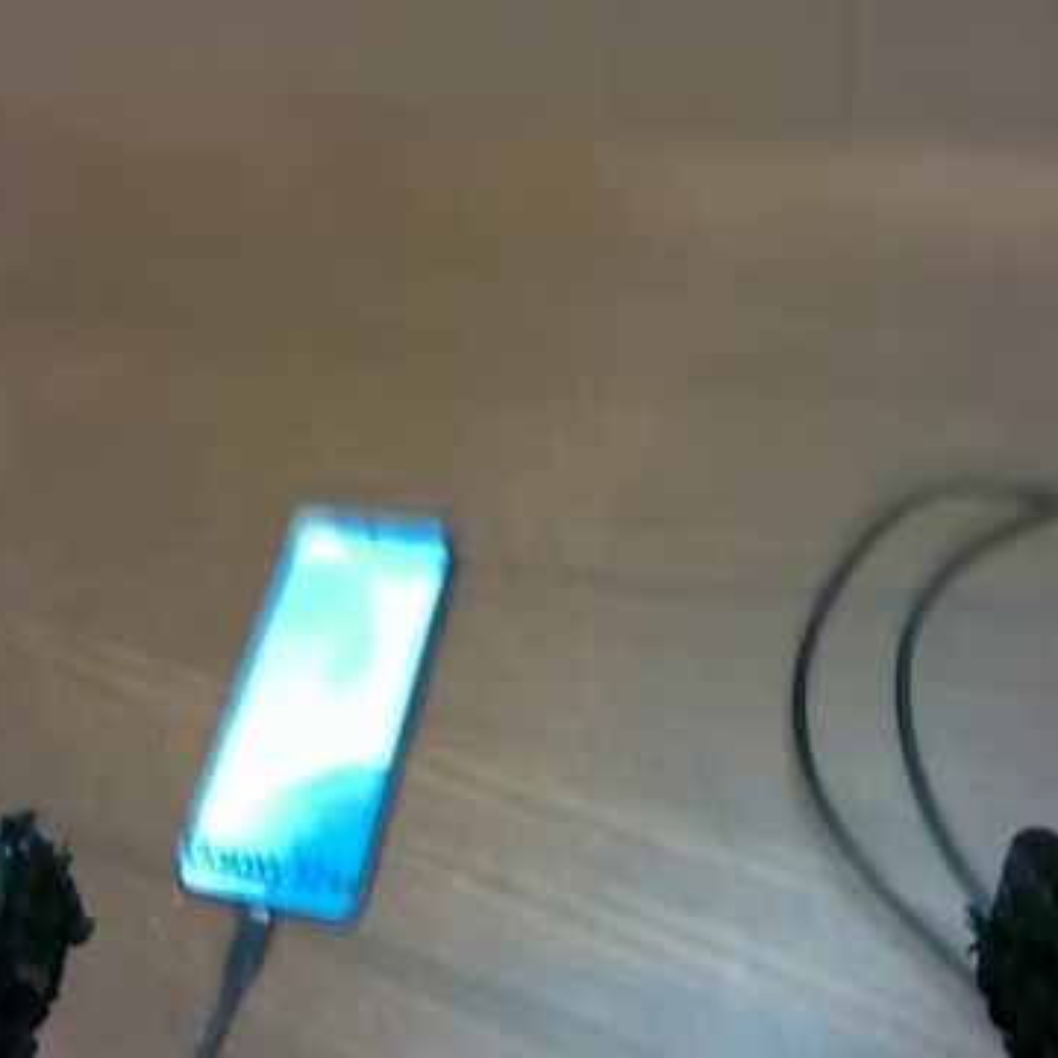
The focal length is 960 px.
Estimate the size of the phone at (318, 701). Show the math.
Actual size ≈ 17.0 cm
Edge pixels: (262, 905), (372, 511)
Size in the image = sqrt((372 - 262)^2 + (905 - 511)^2) = 409 px
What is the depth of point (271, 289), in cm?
53.1
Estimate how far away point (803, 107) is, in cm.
50.5
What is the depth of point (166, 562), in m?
0.445
